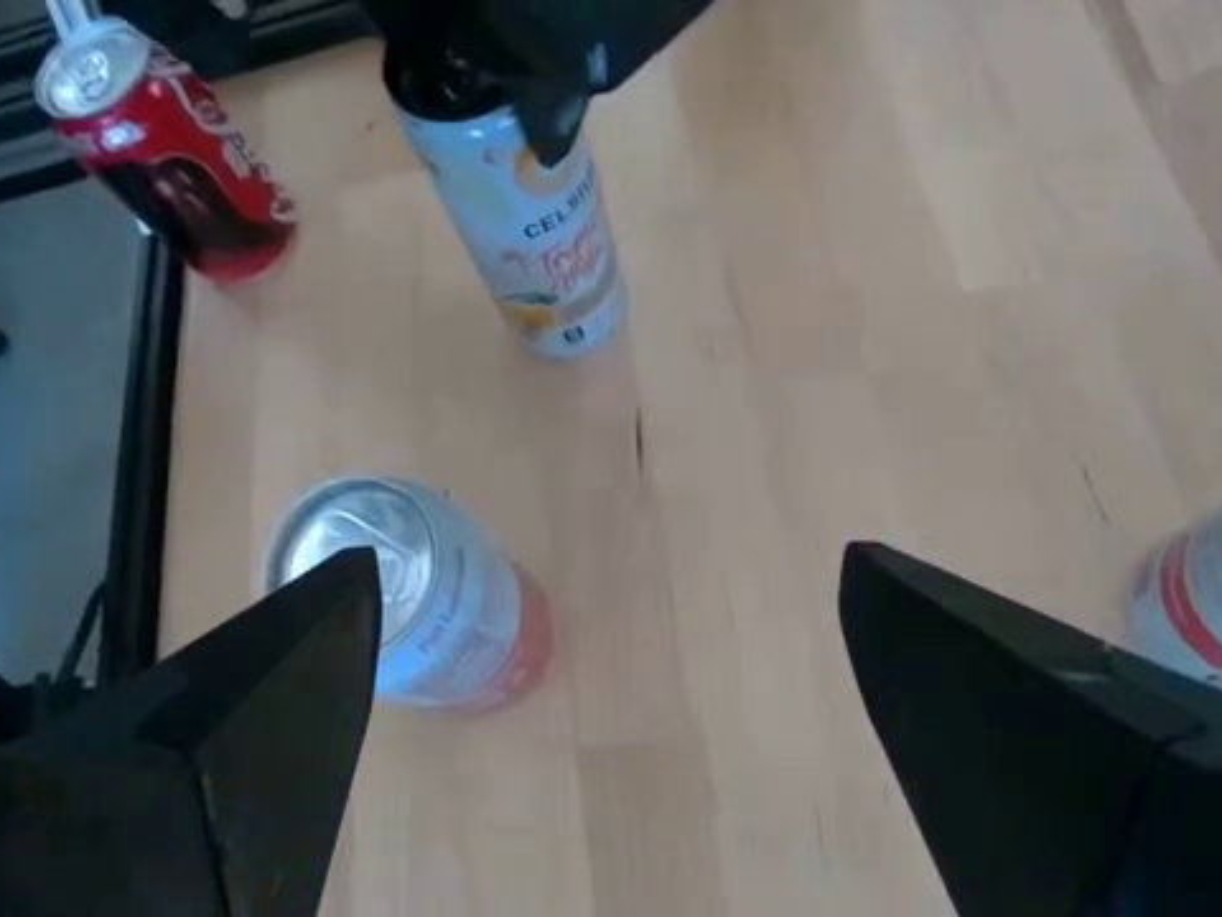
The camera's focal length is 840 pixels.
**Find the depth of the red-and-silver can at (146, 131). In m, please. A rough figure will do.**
Maybe 0.35 meters.

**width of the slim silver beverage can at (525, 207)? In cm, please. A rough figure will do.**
I'd estimate 5 centimeters.

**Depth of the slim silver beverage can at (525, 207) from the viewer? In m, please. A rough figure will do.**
That's 0.28 meters.

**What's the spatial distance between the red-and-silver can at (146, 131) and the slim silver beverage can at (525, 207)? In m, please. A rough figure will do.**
roughly 0.18 meters

